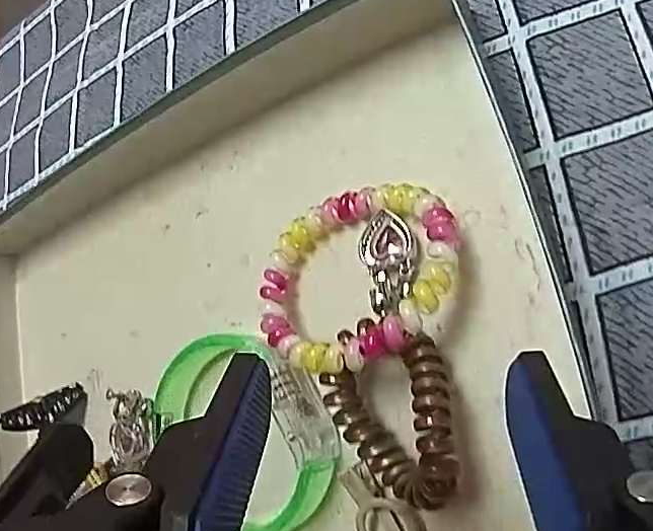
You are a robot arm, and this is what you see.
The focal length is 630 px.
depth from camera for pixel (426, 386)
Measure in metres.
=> It's about 0.166 m away.
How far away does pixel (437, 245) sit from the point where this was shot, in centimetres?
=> 17.2 cm from the camera.
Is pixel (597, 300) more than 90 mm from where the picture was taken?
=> yes
